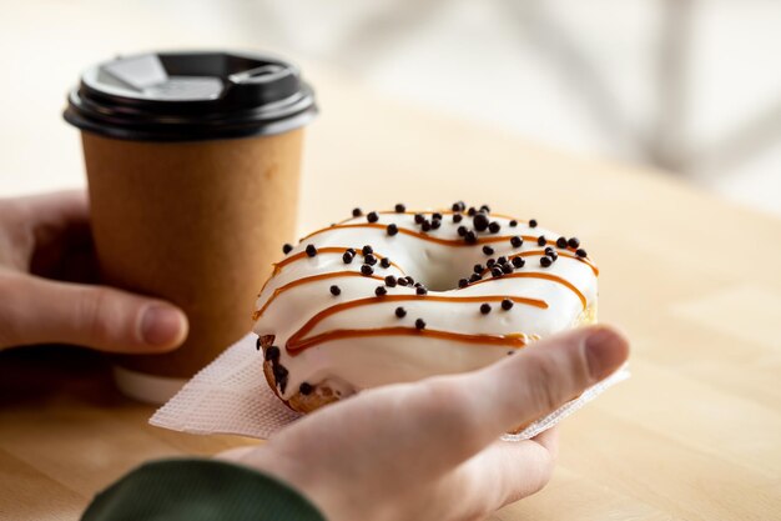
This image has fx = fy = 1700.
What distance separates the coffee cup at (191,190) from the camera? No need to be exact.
0.57 m
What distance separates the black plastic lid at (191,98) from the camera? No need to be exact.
0.57 m
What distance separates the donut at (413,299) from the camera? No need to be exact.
0.49 m
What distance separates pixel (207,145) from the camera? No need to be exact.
0.57 m
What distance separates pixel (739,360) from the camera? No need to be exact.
0.65 m
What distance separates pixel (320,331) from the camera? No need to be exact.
0.49 m
